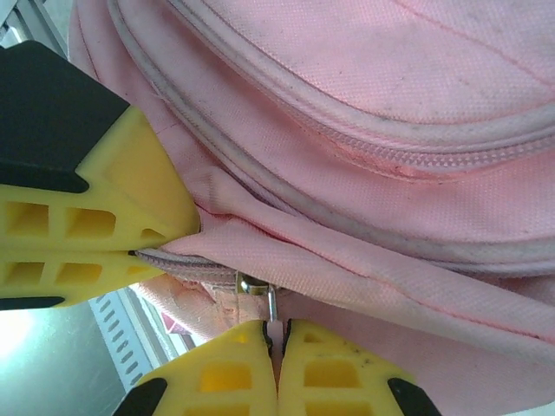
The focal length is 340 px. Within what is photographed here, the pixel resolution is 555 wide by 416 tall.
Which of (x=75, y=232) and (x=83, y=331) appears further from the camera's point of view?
(x=83, y=331)

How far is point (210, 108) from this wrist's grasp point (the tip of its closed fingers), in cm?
6.9

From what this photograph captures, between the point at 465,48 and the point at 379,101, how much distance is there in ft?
0.062

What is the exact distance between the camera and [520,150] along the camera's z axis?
68mm

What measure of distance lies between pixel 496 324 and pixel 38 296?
0.355 feet

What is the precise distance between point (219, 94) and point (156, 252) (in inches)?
1.94

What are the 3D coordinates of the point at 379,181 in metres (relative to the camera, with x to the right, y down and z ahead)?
(0.025, -0.007, 0.082)

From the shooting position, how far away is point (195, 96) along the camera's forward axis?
0.337ft

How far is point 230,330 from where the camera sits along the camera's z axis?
0.278 ft

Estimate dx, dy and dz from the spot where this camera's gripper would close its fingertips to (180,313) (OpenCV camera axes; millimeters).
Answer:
(-32, -3, 15)

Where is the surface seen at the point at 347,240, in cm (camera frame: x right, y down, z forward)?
(1.5, 0.6, 7.4)

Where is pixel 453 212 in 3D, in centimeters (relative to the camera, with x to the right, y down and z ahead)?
(3.9, 0.0, 7.5)

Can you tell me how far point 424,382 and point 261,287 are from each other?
4.9 centimetres

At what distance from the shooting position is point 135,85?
126 mm

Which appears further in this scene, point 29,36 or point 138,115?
point 29,36

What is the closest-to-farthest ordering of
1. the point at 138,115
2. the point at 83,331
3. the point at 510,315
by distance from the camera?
the point at 510,315 → the point at 138,115 → the point at 83,331

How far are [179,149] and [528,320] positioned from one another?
0.103 meters

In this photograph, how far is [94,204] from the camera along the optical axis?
75 mm

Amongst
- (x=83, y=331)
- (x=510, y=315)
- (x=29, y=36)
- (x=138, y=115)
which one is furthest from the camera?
(x=29, y=36)

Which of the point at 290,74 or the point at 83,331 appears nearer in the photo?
the point at 290,74

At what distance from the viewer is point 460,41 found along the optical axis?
0.068m

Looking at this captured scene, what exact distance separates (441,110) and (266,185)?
45mm

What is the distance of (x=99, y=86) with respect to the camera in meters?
0.092

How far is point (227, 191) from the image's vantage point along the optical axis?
3.73 inches

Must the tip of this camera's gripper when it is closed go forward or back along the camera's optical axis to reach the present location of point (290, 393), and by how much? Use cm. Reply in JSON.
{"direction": "back", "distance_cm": 3.4}

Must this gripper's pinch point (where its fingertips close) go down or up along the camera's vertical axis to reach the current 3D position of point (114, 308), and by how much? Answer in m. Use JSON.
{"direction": "down", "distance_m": 0.058}

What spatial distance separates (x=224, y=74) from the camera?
3.94 inches
